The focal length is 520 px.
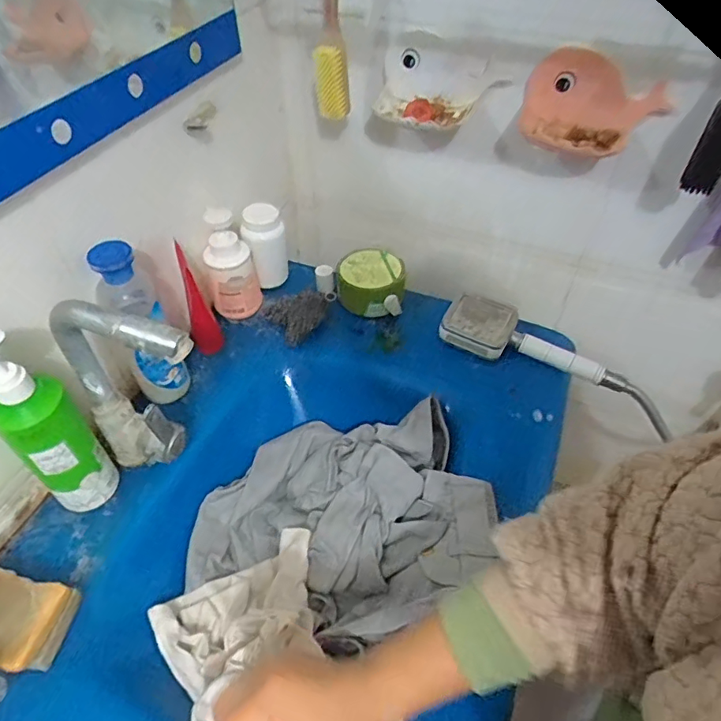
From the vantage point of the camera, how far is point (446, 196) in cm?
76.0

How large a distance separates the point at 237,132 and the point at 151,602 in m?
0.646

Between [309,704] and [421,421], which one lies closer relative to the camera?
[309,704]

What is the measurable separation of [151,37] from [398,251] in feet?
1.588

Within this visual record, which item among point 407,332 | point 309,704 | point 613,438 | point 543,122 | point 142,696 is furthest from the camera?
point 613,438

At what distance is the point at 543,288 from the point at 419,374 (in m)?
0.268

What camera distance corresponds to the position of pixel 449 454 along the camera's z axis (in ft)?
2.128

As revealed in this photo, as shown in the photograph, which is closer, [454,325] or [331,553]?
[331,553]

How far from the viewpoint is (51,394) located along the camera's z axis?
47.8 centimetres

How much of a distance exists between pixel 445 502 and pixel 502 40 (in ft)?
1.761

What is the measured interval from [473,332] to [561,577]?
406 mm

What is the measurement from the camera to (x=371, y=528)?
1.922 feet

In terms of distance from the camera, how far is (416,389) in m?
0.704

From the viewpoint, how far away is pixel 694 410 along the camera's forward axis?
0.853 meters

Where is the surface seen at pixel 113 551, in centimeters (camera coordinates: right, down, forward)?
(-26.6, 20.6, 55.7)

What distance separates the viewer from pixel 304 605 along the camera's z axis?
1.777 ft

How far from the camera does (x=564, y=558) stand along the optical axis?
1.112ft

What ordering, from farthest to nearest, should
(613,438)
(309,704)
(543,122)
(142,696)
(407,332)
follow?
(613,438)
(407,332)
(543,122)
(142,696)
(309,704)

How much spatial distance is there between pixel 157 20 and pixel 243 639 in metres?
0.799

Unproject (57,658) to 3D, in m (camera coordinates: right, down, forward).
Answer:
(-0.279, 0.274, 0.476)

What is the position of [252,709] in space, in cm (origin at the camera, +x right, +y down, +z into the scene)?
(-7.0, 22.6, 33.4)

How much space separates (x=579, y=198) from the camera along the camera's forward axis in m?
0.685

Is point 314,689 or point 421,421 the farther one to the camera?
point 421,421
